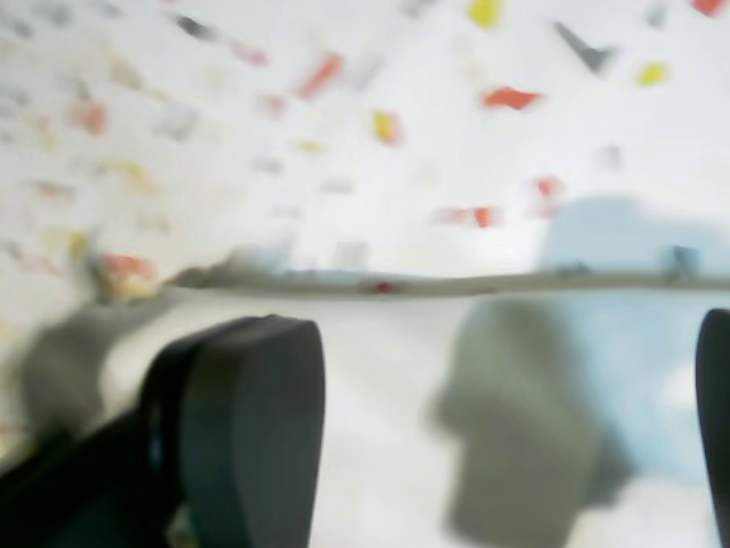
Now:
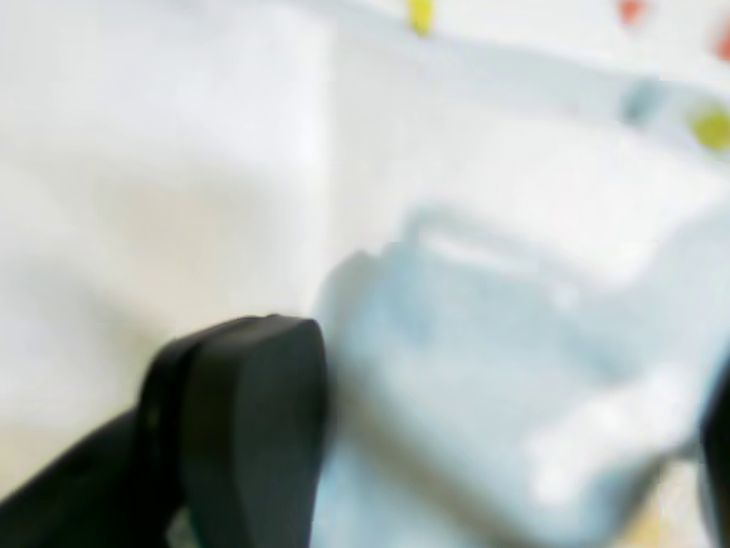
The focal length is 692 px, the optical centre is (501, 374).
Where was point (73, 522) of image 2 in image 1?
on the gripper
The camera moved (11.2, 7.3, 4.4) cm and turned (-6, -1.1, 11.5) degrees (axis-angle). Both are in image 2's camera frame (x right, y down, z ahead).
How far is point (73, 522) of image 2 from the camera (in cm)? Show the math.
In image 1: it moves with the camera, so can't triangulate
Depth by eye: about 6.7 cm
